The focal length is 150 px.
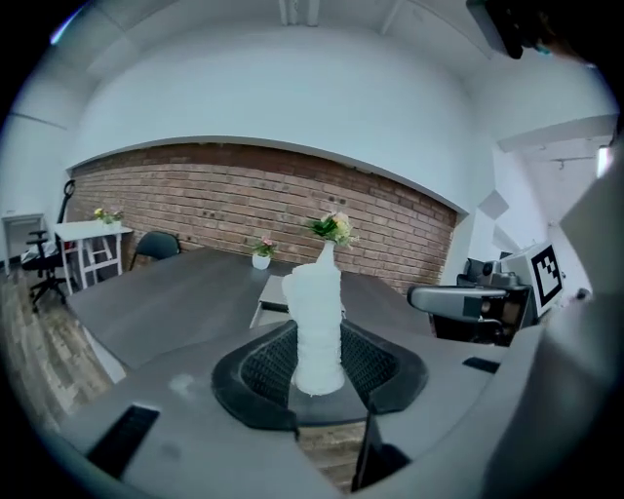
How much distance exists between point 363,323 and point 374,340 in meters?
0.413

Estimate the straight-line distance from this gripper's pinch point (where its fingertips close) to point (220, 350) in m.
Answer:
0.263

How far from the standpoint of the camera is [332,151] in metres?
0.706

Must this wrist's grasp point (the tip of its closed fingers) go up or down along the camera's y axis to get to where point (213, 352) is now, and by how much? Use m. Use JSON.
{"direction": "down", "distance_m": 0.144}

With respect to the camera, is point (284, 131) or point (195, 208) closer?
point (284, 131)

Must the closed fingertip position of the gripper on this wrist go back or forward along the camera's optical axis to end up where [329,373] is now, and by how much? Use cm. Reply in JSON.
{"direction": "back", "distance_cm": 2.4}

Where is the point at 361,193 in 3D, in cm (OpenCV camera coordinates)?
(30.8, -35.7, 88.2)

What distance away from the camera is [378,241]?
0.946m

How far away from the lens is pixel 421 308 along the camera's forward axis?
0.129 metres

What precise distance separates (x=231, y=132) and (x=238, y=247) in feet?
2.250

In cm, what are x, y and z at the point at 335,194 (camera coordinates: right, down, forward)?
(14.1, -33.8, 86.9)

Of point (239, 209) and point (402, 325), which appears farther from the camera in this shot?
point (239, 209)

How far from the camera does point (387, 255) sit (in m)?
0.971

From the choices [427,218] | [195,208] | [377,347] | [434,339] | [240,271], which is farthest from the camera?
[427,218]

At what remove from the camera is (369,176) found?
86.8 cm

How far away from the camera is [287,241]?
2.906ft

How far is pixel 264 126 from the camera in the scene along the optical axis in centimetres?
64.8

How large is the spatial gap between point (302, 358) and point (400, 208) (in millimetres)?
1100

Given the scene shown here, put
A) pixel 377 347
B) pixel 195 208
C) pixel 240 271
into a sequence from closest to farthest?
pixel 377 347
pixel 240 271
pixel 195 208

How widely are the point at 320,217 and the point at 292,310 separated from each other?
82.2cm

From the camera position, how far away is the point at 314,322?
90mm

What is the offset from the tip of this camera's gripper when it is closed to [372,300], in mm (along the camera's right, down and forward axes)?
(250, 170, 479)

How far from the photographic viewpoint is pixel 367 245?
0.942 m

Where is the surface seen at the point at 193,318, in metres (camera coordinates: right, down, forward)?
(-0.287, 0.167, 0.276)

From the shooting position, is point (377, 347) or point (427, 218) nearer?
point (377, 347)

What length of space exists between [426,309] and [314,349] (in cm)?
12.4

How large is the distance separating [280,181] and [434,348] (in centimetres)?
102.8
